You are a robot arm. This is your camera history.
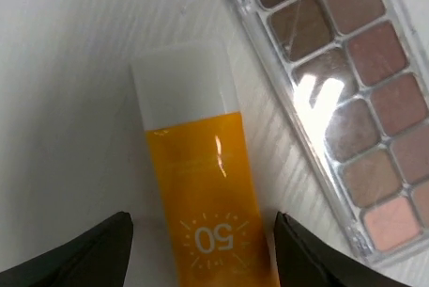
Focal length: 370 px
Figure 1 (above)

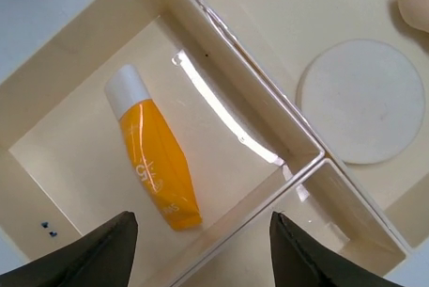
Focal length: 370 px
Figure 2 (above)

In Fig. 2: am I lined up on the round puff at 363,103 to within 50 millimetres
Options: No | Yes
No
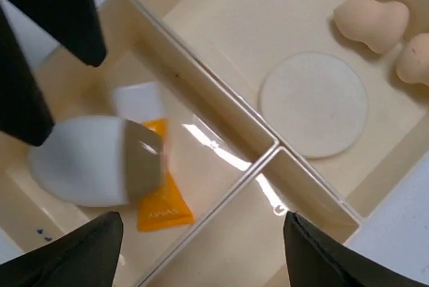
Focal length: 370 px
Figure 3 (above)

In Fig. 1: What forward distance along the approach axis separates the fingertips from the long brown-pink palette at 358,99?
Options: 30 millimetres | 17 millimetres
30 millimetres
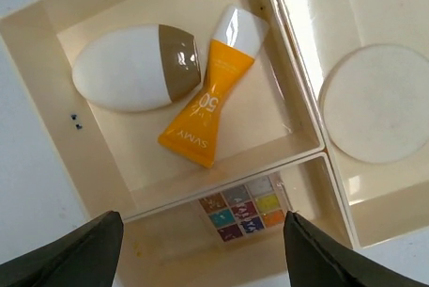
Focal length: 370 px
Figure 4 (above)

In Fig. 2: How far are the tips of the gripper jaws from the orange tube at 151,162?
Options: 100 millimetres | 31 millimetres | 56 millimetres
100 millimetres
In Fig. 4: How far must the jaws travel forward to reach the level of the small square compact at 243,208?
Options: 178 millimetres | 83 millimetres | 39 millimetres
83 millimetres
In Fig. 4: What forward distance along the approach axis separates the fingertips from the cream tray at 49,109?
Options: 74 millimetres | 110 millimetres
110 millimetres
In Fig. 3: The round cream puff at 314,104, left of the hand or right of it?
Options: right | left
right
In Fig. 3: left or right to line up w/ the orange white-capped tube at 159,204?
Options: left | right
left
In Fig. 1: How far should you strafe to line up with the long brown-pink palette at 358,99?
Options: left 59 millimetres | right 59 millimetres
right 59 millimetres
